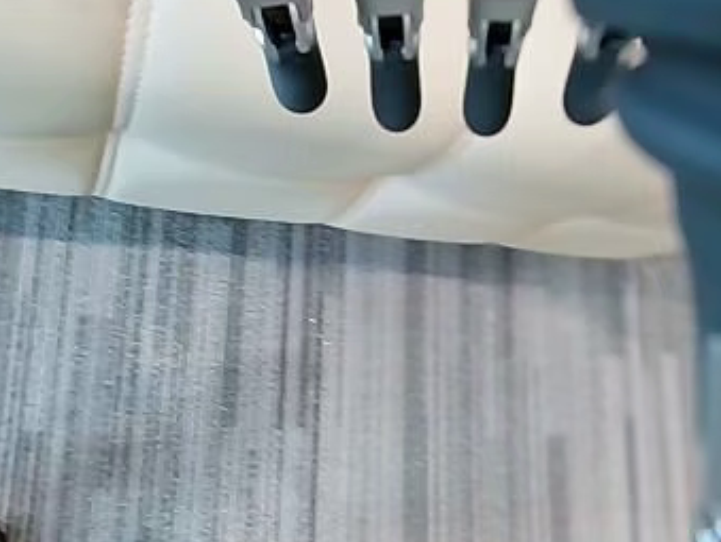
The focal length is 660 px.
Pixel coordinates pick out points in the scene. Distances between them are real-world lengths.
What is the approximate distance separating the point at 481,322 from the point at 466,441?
0.439 ft

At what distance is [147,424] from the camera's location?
0.664 meters

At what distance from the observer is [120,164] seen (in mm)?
509

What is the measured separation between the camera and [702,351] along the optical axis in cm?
6.3

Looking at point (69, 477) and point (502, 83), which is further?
point (69, 477)

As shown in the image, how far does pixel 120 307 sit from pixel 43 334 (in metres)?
0.061

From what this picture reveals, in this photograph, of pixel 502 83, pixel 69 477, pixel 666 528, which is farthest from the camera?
pixel 666 528

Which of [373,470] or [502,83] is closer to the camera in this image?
[502,83]

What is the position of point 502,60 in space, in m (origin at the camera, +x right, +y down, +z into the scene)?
(0.035, -0.053, 0.161)

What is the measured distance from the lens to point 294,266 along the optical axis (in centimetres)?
71.6

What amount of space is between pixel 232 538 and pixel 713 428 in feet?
2.180

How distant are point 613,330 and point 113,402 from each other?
1.880 feet

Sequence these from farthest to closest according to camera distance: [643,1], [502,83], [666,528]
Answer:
[666,528] → [502,83] → [643,1]

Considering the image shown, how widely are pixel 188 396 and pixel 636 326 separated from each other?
21.85 inches

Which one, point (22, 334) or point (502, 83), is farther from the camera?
point (22, 334)

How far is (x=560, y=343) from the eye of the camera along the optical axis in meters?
0.807

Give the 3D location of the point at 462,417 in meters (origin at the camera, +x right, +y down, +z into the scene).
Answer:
(0.115, 0.165, 0.751)

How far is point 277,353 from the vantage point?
2.302 ft

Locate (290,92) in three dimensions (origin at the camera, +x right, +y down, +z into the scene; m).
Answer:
(-0.018, -0.046, 0.177)

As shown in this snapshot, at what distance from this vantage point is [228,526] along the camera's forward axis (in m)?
0.671

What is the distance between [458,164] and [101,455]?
1.353 feet

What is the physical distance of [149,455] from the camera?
661mm

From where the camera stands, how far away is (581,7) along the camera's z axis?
0.201ft
